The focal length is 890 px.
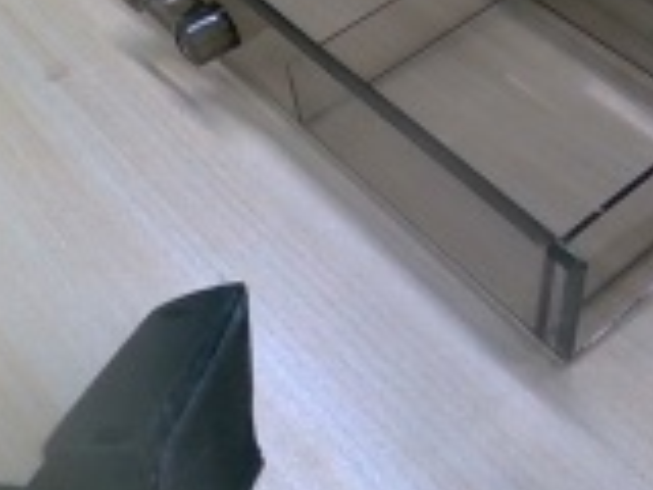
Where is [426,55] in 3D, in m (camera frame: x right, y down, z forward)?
(0.024, -0.043, 0.205)

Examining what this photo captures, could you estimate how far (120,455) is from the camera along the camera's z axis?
0.223 feet

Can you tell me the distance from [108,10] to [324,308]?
10.6cm

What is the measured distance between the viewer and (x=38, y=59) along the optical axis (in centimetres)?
21.8

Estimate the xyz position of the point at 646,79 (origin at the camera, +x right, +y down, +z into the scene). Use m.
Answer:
(0.071, -0.037, 0.192)

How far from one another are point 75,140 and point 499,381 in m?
0.11

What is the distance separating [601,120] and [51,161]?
0.12m

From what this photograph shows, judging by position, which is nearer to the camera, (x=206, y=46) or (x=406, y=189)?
(x=406, y=189)

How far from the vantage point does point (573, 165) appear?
0.18 meters

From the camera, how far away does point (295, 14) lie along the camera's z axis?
0.22 meters

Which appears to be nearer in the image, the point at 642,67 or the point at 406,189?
the point at 406,189

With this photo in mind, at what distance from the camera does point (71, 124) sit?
20.4cm

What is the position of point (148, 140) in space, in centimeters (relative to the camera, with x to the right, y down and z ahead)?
(-3.7, -2.2, 19.8)

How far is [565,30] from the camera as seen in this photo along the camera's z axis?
8.06 inches

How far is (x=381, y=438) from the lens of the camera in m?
0.15

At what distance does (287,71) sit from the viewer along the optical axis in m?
0.18

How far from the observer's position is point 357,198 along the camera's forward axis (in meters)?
0.18

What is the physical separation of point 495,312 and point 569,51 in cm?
7.3

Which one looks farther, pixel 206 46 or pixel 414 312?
pixel 206 46

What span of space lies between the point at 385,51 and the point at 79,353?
0.10 m

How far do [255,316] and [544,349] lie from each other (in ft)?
0.18
